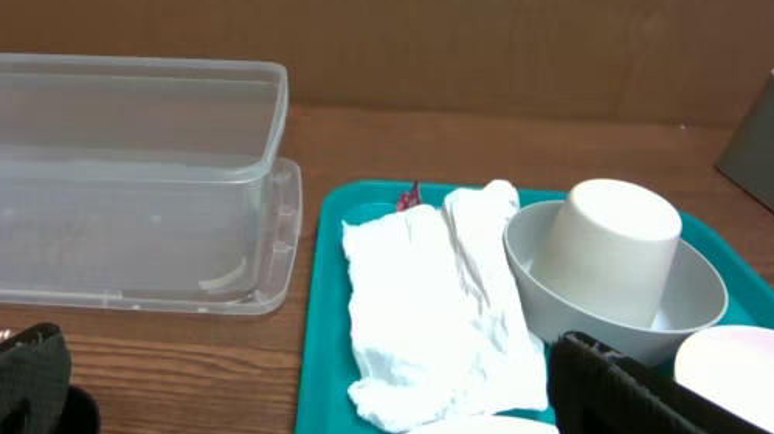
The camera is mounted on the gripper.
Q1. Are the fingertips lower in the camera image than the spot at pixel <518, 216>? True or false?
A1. True

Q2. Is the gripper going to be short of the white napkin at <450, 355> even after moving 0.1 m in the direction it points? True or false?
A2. True

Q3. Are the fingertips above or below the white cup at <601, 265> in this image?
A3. Below

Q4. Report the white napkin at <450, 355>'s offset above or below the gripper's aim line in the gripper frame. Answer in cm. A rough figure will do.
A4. 14 cm down

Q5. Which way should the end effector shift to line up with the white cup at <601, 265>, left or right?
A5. Right

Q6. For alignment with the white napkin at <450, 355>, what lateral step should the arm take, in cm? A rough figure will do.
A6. 8 cm to the right

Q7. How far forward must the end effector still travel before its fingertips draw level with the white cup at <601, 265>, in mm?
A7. 150 mm

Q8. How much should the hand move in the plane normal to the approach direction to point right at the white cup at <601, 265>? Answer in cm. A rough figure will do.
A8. 16 cm to the right; 9 cm down

